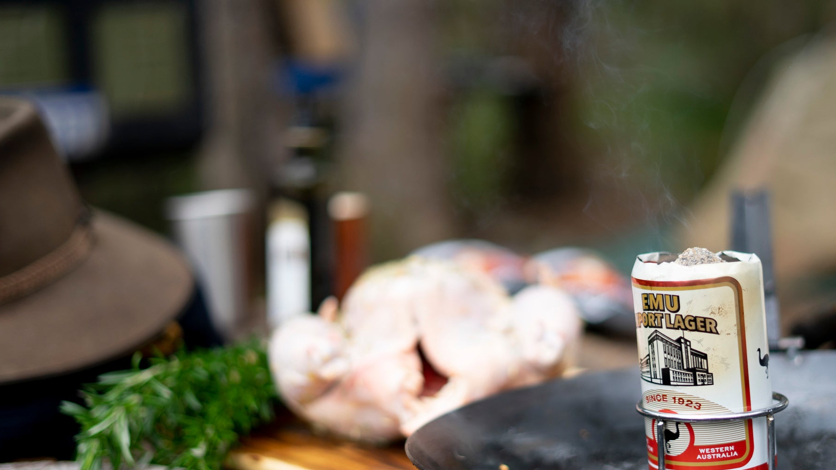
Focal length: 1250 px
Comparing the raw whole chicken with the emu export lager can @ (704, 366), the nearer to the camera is the emu export lager can.
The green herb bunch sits 89.1 centimeters from the camera.
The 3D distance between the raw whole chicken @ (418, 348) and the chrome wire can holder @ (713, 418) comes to 29.7 centimeters.
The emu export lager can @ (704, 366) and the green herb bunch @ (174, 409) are 39.8 centimeters apart.
